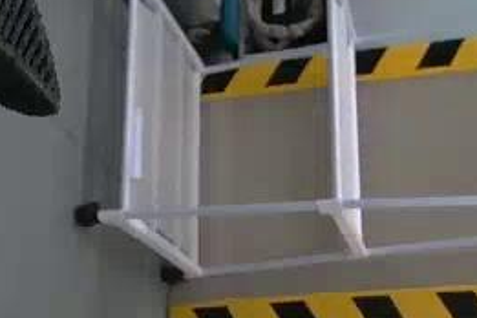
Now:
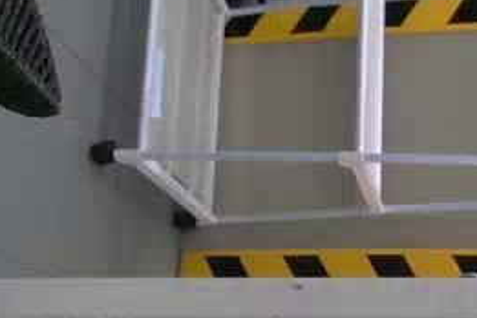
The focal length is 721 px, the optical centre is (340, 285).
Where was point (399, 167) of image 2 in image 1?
[378, 211]
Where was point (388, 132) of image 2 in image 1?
[366, 177]
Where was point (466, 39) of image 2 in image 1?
[436, 82]
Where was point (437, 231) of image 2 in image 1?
[422, 269]
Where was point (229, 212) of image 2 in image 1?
[215, 264]
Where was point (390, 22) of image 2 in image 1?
[361, 71]
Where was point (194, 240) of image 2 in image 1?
[182, 293]
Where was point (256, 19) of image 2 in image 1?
[231, 75]
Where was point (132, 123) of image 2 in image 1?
[115, 184]
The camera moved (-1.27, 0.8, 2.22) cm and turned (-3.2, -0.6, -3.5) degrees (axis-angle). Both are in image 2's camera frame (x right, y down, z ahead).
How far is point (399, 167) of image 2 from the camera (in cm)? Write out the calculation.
Same point in image 1: (378, 211)
Lens distortion: small
With the camera's turn undone = (378, 211) rotated by (3.2, 0.6, 3.5) degrees = (392, 173)
Disparity in x = 392 - 399 = -7 px, too small to triangulate
Depth by eye ≈ 157.4 cm
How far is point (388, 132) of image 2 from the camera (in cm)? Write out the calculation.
Same point in image 1: (366, 177)
Lens distortion: small
With the camera's turn undone = (366, 177) rotated by (3.2, 0.6, 3.5) degrees = (382, 137)
Disparity in x = 382 - 388 = -6 px, too small to triangulate
Depth by eye ≈ 161.4 cm
